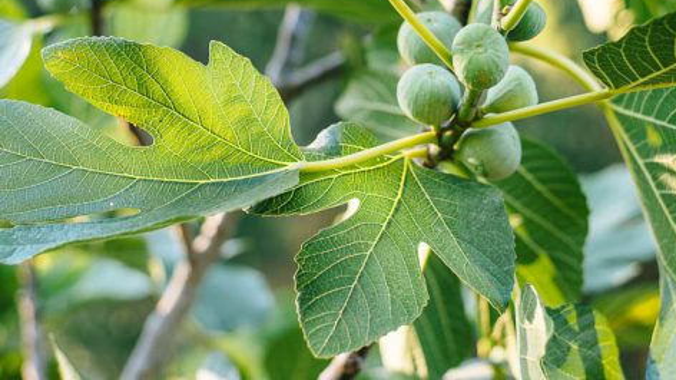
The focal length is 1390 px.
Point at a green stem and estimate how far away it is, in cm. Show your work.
Position in the image: (368, 154)
Edge pixels: (301, 171), (434, 136)
Size in pixels = sqrt((434 - 301)^2 + (171 - 136)^2) = 138 px
Actual size ≈ 5.4 cm
Distance from the camera = focal length * actual size / size in pixels = 1390 * 5.4 / 138 = 54.4 cm
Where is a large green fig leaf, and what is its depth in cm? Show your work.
Position in the image: (387, 243)
Edge pixels: (298, 260), (504, 220)
Size in pixels = sqrt((504 - 298)^2 + (260 - 220)^2) = 210 px
Actual size ≈ 8.2 cm
Distance from the camera = focal length * actual size / size in pixels = 1390 * 8.2 / 210 = 54.3 cm
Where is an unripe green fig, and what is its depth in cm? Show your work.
Position in the image: (480, 56)
Edge pixels: (476, 23), (484, 89)
Size in pixels = sqrt((484 - 476)^2 + (89 - 23)^2) = 66 px
Actual size ≈ 2.5 cm
Distance from the camera = focal length * actual size / size in pixels = 1390 * 2.5 / 66 = 52.7 cm
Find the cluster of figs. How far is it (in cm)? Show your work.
Position in the image: (467, 79)
Edge pixels: (438, 12), (506, 177)
Size in pixels = sqrt((506 - 438)^2 + (177 - 12)^2) = 178 px
Actual size ≈ 7.1 cm
Distance from the camera = focal length * actual size / size in pixels = 1390 * 7.1 / 178 = 55.4 cm
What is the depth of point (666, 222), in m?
0.595
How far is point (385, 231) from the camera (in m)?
0.545
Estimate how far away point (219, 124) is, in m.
0.536
